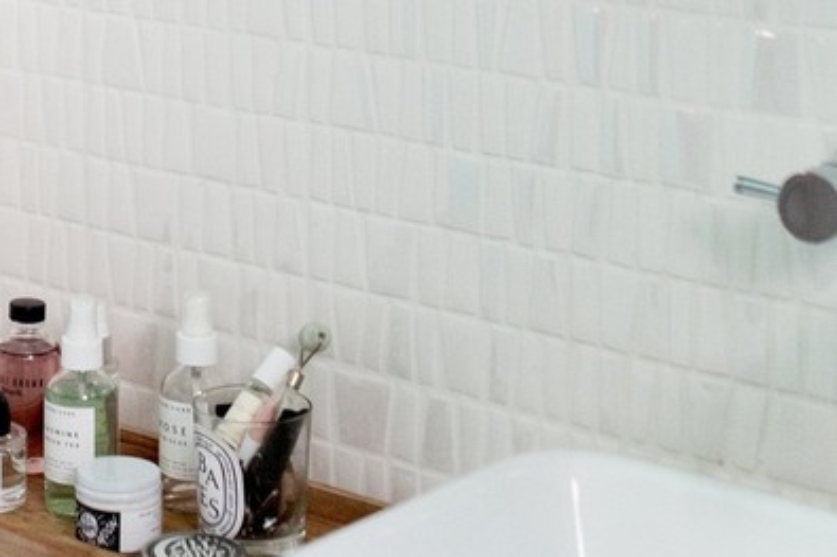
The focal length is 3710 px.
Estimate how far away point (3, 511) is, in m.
2.398
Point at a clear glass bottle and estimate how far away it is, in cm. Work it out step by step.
Pixel: (77, 407)
Edges: (62, 519), (92, 299)
Apparent size = √((92 − 62)² + (519 − 299)²) = 222 px
Actual size ≈ 14.3 cm
Depth = focal length × actual size / apparent size = 3710 × 14.3 / 222 = 239.0 cm
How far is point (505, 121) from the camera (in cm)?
229.9
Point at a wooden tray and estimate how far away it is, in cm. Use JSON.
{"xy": [32, 522], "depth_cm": 238.2}
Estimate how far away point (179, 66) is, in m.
2.497
